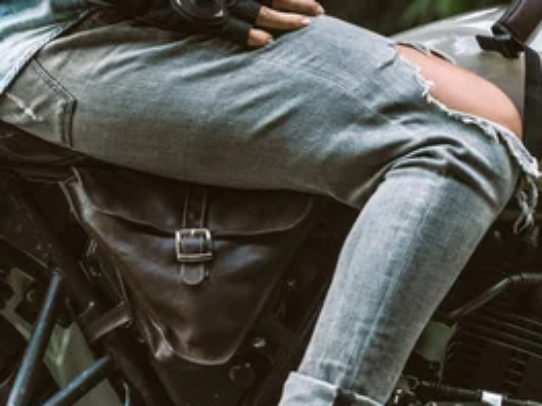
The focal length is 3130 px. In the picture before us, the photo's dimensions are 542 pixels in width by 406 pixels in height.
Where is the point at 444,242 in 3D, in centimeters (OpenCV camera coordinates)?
(26, 6, 480)

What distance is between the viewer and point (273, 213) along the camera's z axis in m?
5.08

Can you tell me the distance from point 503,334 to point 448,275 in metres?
0.62

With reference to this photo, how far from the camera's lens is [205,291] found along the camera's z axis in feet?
16.5

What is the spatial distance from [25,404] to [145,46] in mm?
694

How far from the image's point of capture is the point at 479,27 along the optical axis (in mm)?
5429

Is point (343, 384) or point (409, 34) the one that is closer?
point (343, 384)

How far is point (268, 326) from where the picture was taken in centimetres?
518

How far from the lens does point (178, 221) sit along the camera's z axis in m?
5.07

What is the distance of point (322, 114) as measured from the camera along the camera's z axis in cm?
483

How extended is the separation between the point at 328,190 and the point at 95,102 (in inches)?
15.5

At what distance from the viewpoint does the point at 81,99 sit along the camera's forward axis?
4.91 meters

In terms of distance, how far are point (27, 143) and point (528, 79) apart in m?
0.84

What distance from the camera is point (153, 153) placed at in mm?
4932

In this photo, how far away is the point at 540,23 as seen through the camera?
5.38 metres

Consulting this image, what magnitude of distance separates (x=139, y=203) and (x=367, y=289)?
1.65 feet

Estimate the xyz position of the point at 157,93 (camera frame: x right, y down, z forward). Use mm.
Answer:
(-176, -169, 4859)

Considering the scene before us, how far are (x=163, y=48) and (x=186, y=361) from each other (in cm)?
58

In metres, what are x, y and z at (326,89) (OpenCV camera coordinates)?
(0.09, -0.17, 4.84)
